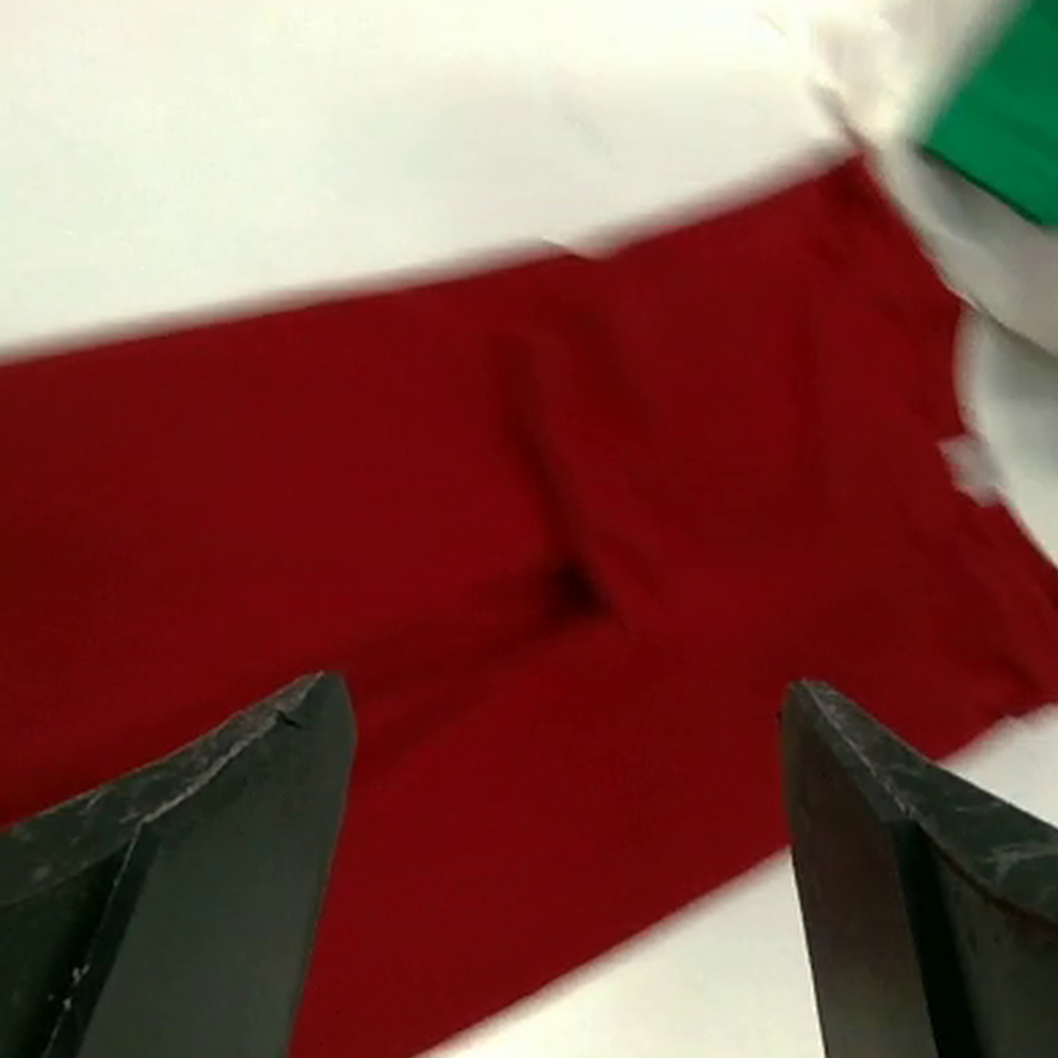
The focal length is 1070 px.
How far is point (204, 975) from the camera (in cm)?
9.9
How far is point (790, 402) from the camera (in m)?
0.45
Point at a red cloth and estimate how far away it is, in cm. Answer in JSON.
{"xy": [573, 503], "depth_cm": 37.9}
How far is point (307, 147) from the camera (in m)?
0.36
